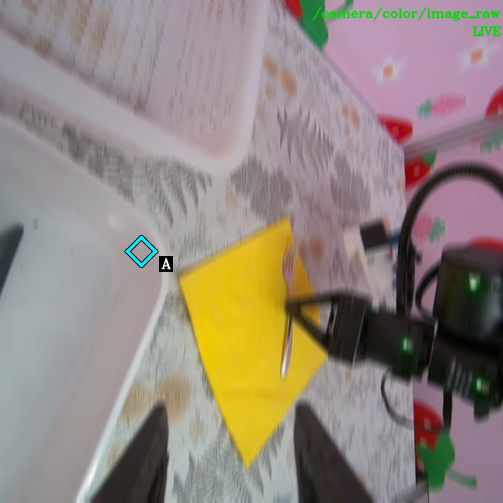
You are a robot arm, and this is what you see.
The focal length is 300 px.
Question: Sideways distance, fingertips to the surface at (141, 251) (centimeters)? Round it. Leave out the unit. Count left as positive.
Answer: +7

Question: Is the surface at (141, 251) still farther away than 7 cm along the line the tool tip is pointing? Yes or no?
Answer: yes

